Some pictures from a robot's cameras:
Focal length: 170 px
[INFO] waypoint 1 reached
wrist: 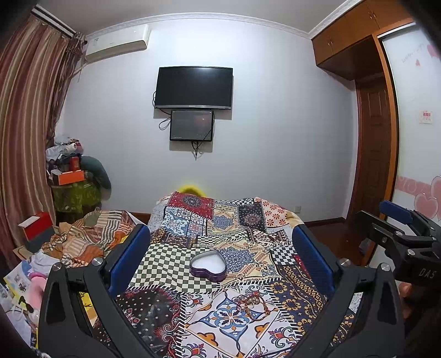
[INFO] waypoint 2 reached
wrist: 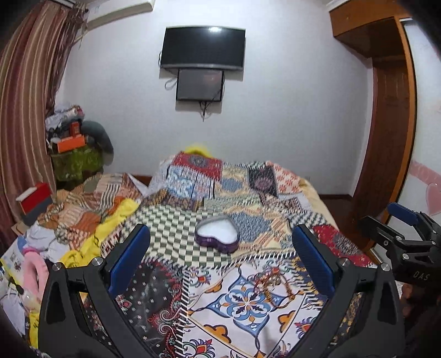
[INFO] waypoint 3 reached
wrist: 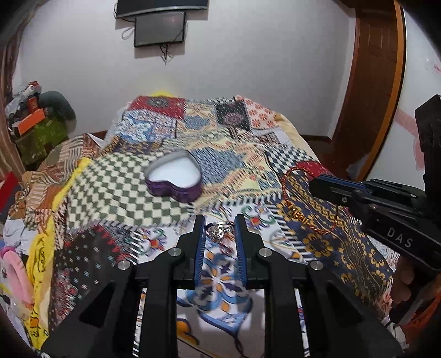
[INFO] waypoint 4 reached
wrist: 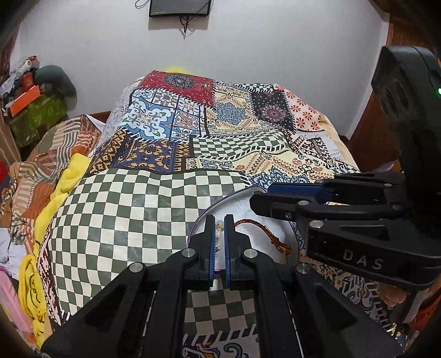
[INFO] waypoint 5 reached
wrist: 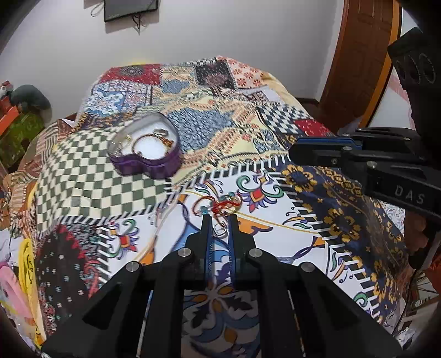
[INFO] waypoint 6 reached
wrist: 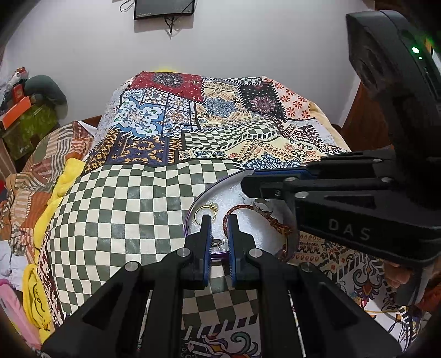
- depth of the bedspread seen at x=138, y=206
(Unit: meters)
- Maybe 0.16 m.
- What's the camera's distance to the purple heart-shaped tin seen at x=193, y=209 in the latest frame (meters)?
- About 0.15 m from the camera.
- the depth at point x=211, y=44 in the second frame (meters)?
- I'd say 1.14 m.
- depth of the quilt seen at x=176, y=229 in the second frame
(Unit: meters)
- 0.38 m or so.
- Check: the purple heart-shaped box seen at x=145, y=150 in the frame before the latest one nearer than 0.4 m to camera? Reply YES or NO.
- YES
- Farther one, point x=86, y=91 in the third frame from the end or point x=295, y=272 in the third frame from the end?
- Looks like point x=86, y=91 in the third frame from the end.
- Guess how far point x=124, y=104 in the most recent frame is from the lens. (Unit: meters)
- 0.32 m, roughly.
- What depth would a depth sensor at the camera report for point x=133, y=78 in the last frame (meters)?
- 0.45 m.
